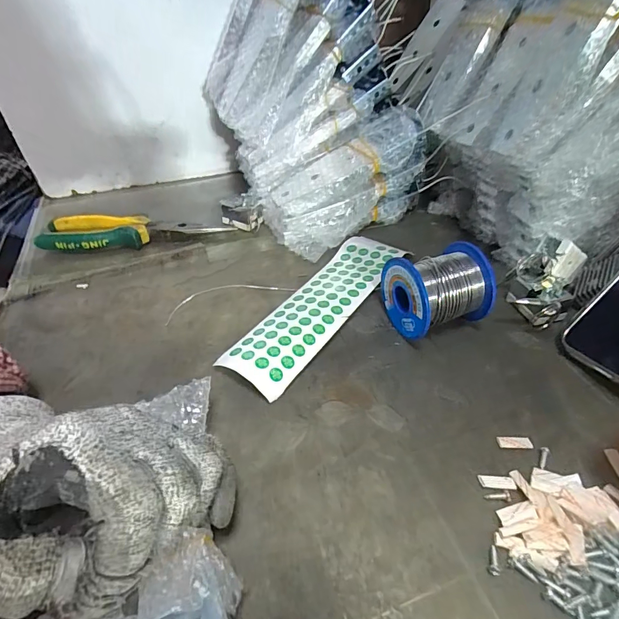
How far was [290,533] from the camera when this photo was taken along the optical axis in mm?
211

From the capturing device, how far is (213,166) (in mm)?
542

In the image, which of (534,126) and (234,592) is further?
(534,126)

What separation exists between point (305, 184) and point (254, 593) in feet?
1.08

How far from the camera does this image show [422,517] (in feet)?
0.70

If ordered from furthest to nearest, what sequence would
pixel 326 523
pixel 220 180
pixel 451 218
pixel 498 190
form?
pixel 220 180 > pixel 451 218 > pixel 498 190 > pixel 326 523

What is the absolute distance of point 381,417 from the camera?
26.0 centimetres

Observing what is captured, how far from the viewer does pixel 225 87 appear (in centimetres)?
41.1

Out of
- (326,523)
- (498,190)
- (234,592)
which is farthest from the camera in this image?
(498,190)

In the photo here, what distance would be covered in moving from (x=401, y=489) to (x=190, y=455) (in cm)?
12.4

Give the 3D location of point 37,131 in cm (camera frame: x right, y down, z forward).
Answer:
(-31.4, -20.6, 46.0)

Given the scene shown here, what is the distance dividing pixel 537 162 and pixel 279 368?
0.823 feet

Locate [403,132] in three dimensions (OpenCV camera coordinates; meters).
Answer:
(0.092, -0.171, 0.382)

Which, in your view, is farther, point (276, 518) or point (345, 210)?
point (345, 210)

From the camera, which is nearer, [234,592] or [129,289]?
[234,592]

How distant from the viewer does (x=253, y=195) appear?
1.437ft

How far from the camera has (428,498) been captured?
22.3 cm

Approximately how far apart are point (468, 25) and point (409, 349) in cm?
30.6

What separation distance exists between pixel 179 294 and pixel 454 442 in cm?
25.7

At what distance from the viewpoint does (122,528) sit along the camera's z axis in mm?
134

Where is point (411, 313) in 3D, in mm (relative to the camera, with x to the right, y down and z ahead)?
(76, 3, 289)

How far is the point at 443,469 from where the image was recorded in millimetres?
234

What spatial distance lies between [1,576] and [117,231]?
333mm
